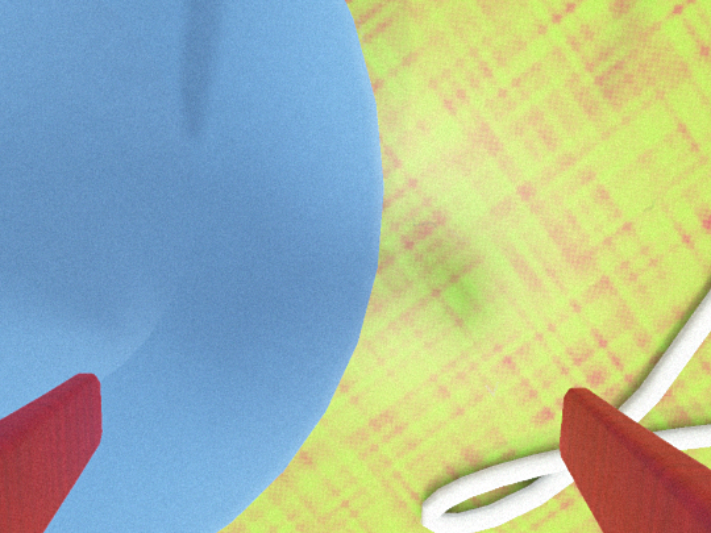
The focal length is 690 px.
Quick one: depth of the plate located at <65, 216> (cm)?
~18.0cm

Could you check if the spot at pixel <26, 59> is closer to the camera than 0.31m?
Yes

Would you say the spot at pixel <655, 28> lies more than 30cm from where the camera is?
No

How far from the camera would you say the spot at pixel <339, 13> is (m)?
~0.155m

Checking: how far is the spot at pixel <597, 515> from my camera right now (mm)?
~127mm

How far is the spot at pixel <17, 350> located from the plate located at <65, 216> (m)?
~0.040m

